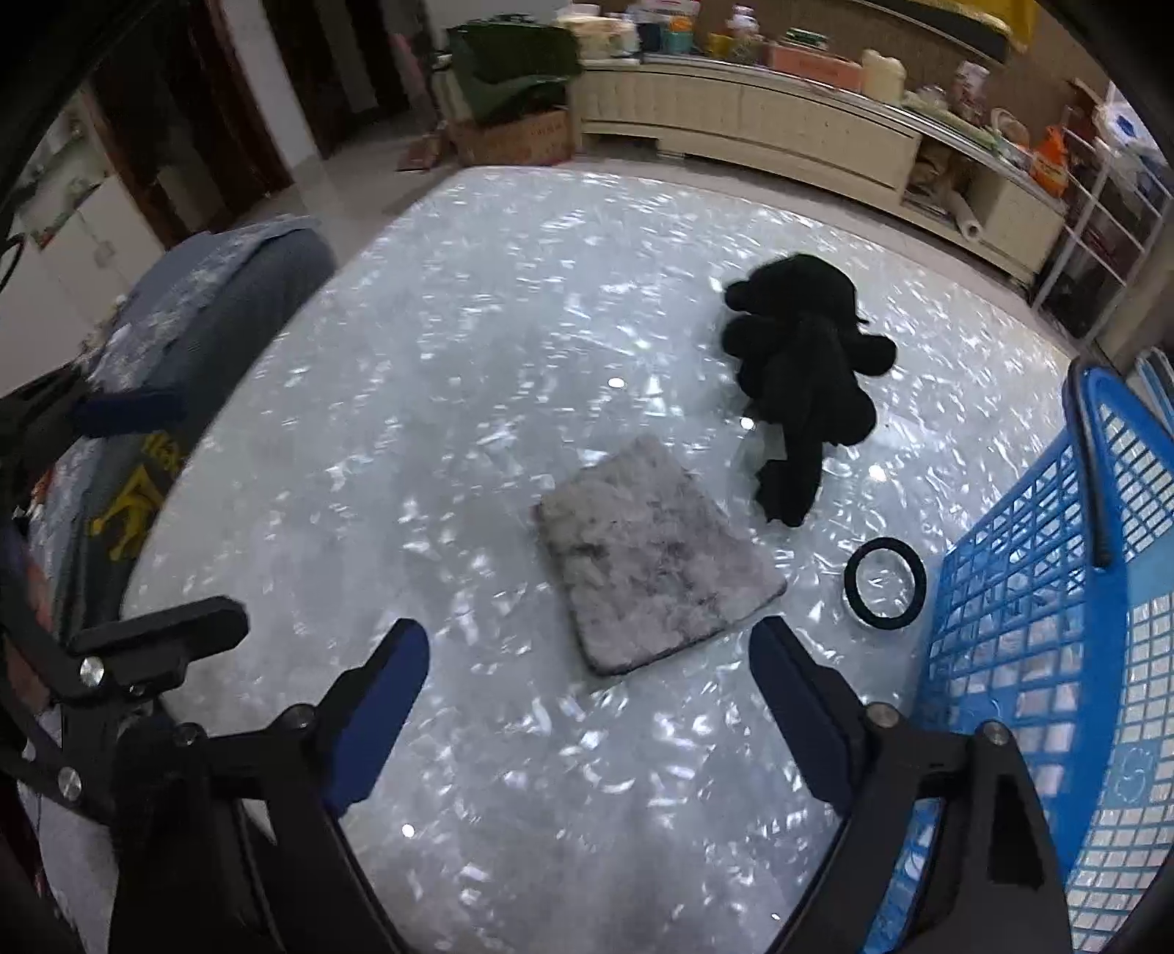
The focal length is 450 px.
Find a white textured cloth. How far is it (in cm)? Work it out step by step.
Location: (654, 568)
Edges: (596, 465), (696, 640)
Size in pixels = √((696 - 596)² + (640 - 465)²) = 202 px
Physical size ≈ 9.0 cm
Depth = focal length · physical size / size in pixels = 450 · 9.0 / 202 = 20.0 cm
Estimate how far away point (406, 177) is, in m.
1.387
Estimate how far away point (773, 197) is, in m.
1.065
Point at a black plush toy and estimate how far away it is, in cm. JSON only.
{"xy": [800, 346], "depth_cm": 19.1}
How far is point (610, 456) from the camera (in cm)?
22.4
